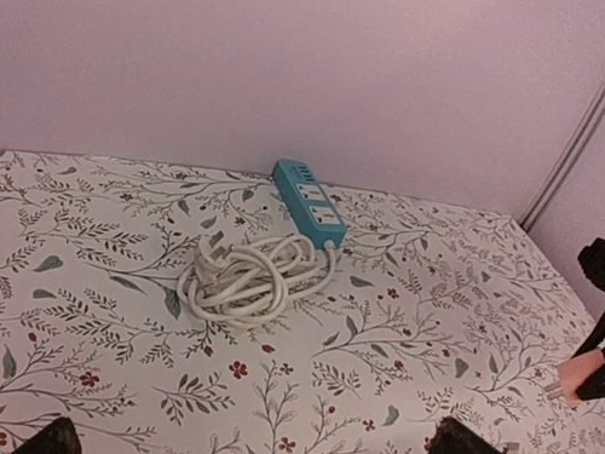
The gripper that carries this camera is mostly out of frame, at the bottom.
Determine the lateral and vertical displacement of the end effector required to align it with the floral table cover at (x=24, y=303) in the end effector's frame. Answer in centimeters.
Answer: 20.8 cm to the left / 10.8 cm down
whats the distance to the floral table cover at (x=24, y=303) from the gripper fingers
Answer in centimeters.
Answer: About 31.7 cm
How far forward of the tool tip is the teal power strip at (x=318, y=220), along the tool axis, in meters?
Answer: About 0.408 m
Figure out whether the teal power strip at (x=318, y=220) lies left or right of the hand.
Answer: Right
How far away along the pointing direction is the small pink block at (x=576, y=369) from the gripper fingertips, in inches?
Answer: About 4.7 in
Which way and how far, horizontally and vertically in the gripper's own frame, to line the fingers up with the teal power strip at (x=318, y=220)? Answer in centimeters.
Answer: 7.9 cm to the right / 11.0 cm down
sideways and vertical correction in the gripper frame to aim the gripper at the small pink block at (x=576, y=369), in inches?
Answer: 10.0 in to the right / 4.5 in down
